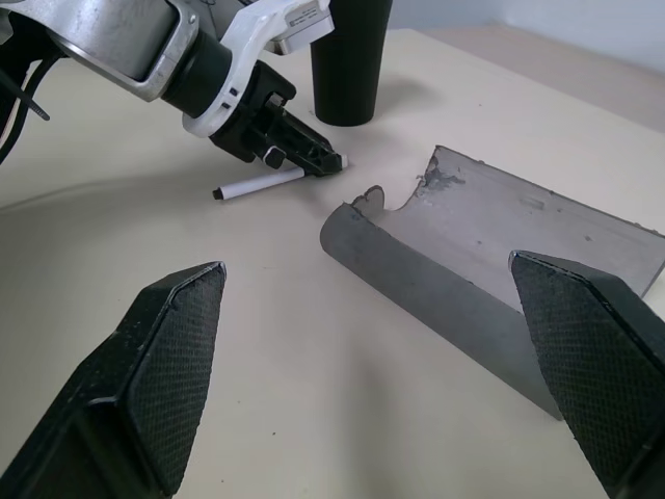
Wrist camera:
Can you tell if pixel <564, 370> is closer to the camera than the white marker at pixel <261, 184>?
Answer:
Yes.
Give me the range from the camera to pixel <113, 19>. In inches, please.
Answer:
~7.7 in.
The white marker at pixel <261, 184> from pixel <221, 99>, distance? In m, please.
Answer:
~0.078 m.
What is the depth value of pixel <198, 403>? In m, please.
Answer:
~0.080 m.
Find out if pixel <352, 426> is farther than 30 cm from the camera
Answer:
No.
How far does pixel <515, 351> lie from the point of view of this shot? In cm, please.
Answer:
~17.9 cm.
